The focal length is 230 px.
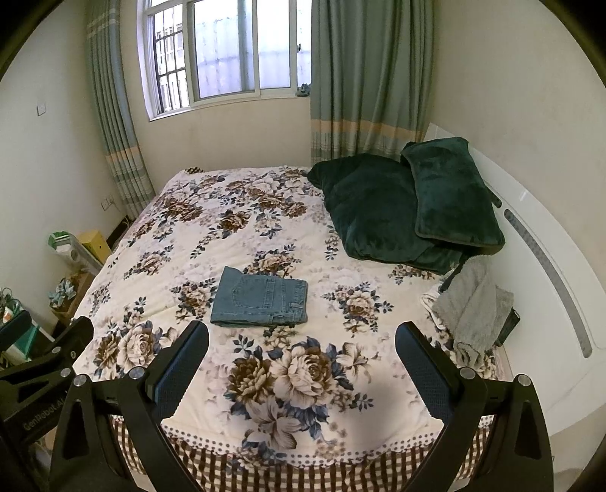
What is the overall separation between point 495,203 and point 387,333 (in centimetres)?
86.2

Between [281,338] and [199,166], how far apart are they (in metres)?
1.84

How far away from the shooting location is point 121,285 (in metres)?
0.89

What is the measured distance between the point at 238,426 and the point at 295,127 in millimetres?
1912

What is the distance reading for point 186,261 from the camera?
3.293 feet

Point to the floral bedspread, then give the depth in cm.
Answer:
(295,375), 66.6 cm

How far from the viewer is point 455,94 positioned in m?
1.03

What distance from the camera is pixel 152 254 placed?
1.04 m

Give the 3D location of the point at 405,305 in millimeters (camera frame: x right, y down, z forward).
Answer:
(401, 191, 845)

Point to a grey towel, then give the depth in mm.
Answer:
(474, 303), 653 mm

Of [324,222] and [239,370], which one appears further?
[324,222]

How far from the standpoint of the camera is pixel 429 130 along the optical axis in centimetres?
143.3

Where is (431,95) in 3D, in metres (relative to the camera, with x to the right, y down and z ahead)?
(1.021, -1.281, 1.313)

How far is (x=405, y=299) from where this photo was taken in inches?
34.10

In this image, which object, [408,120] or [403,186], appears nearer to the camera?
[403,186]

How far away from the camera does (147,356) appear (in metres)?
0.66

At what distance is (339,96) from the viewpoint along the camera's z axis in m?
1.42

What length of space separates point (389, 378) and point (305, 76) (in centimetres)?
209.2

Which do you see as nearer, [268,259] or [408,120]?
[268,259]
